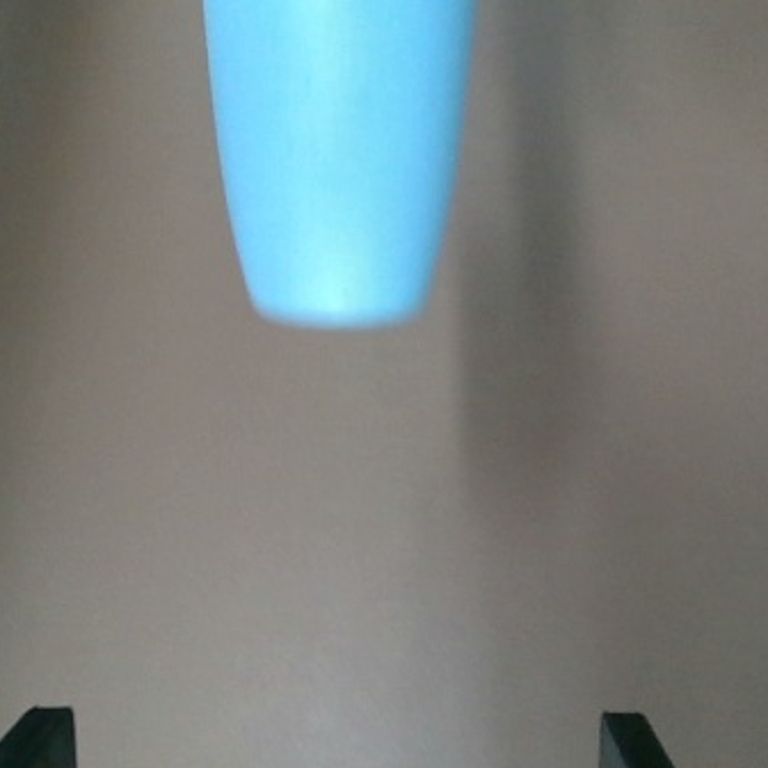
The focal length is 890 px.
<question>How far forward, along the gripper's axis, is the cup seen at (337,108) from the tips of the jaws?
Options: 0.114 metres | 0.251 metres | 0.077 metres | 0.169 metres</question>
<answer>0.114 metres</answer>
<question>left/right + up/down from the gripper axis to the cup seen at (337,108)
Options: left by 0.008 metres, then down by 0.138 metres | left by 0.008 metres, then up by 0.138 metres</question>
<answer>left by 0.008 metres, then up by 0.138 metres</answer>
